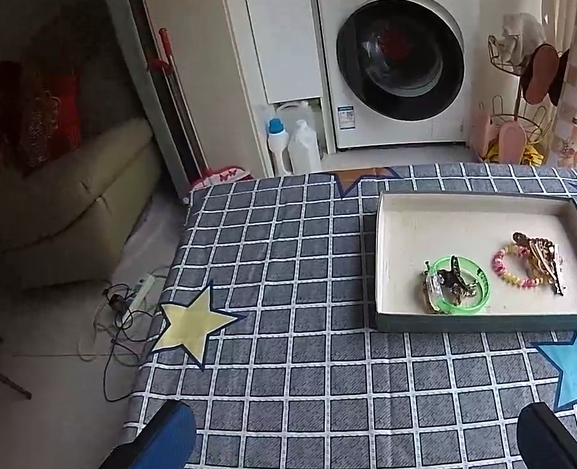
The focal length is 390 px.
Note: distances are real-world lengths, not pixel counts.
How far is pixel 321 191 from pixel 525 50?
1.08 m

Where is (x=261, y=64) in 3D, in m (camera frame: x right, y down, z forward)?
(-0.130, -0.690, 1.460)

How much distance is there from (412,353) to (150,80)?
123.0 cm

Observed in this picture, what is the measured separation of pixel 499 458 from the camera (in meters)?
0.27

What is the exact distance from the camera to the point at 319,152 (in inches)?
67.05

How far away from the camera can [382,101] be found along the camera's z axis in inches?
56.17

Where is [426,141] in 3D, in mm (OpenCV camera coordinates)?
(586, -421, 1577)

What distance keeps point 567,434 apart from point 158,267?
1452 millimetres

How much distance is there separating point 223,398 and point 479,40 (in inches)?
58.87

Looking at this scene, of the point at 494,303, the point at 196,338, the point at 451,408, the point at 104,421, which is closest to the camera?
the point at 451,408

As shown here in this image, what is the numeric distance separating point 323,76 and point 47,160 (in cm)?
117.7

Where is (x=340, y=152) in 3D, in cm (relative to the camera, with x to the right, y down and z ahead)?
(22.5, -37.4, 170.3)

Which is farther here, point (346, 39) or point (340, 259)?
point (346, 39)

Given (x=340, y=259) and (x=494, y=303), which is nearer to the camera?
(x=494, y=303)

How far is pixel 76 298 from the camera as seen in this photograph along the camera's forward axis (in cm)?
138.8

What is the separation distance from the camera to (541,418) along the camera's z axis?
0.08 metres

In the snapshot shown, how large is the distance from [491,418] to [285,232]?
1.193ft

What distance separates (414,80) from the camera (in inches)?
50.47

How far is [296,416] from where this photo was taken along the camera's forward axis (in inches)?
13.75

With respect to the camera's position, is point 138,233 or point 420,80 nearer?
point 420,80

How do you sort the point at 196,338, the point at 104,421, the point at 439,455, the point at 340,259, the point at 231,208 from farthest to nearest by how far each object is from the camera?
the point at 104,421, the point at 231,208, the point at 340,259, the point at 196,338, the point at 439,455

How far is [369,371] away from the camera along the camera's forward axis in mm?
367

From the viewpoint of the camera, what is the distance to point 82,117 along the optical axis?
140.4cm
